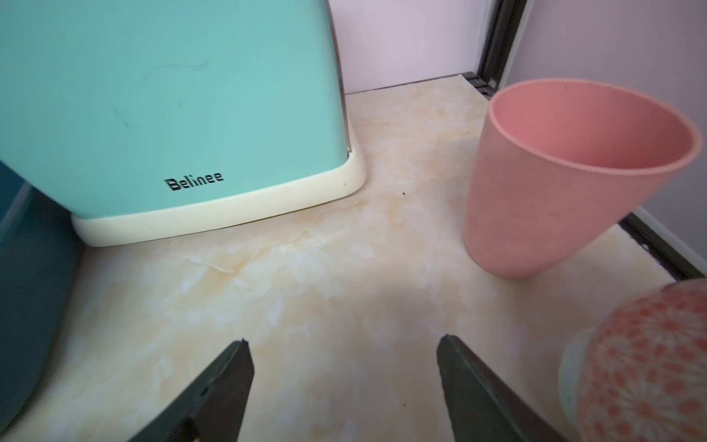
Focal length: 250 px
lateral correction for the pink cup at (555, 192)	Right.
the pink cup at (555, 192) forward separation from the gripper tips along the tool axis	4.7 centimetres.
